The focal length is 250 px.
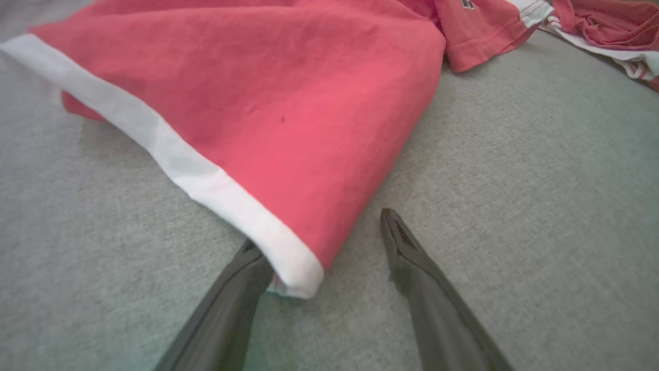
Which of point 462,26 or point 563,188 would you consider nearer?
point 563,188

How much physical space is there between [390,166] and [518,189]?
0.07 meters

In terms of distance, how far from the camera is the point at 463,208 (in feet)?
0.37

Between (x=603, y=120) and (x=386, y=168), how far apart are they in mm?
186

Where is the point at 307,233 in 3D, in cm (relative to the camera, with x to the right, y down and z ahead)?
(-0.7, 1.2, 8.2)

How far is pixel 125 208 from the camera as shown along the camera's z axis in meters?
0.10

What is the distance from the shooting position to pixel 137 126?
10.7 centimetres

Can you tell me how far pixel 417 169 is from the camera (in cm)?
12.5

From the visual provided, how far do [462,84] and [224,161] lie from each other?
16.7 cm

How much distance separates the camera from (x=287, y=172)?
0.09 metres

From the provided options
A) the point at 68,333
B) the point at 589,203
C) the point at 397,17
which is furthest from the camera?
the point at 397,17

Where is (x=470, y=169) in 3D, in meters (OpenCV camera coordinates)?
(0.072, -0.014, 0.128)

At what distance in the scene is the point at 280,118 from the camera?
0.11 meters

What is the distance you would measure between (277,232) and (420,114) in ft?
0.30

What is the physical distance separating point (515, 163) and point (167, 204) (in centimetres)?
17.1

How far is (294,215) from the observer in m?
0.08

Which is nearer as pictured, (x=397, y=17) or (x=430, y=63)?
(x=430, y=63)

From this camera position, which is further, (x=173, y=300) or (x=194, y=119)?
(x=194, y=119)

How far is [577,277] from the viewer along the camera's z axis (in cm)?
10.1

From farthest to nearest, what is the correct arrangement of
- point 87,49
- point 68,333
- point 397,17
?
point 397,17, point 87,49, point 68,333

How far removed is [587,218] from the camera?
11.8 centimetres

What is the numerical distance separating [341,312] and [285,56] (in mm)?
111

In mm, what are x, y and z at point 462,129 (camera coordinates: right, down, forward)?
(77, -39, 145)
